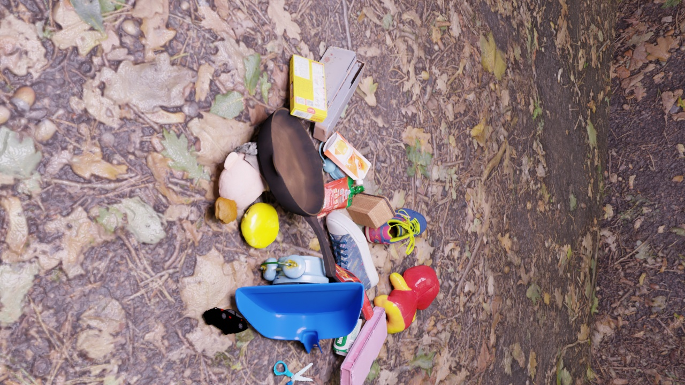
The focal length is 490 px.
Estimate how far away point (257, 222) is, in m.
0.979
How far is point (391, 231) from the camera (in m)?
1.255
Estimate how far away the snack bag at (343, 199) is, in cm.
114.6
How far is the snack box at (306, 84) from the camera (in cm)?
105.3
